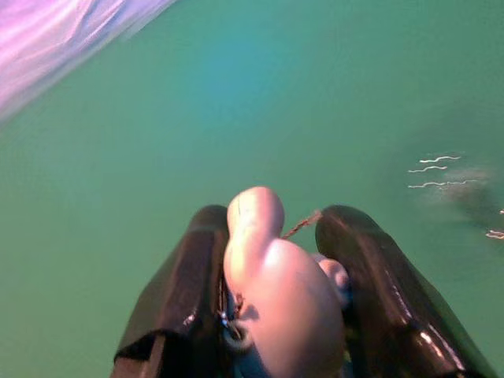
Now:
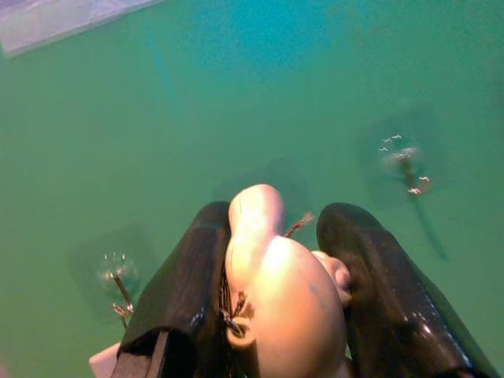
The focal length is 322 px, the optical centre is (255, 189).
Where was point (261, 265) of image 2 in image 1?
moved
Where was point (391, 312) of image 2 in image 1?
on the gripper
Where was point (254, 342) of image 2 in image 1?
moved
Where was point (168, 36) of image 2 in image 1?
[68, 85]
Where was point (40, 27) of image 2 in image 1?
out of view
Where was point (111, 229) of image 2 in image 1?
out of view
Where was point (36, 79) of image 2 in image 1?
out of view
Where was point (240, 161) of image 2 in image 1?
hidden
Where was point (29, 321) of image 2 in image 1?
out of view
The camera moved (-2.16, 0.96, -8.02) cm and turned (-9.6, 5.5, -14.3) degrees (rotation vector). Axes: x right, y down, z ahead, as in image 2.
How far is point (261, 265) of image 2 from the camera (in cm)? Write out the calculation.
In image 1: it moved, so can't triangulate
Estimated depth: about 6.3 cm
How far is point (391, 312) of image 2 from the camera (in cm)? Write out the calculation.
In image 1: it moves with the camera, so can't triangulate
Estimated depth: about 5.7 cm
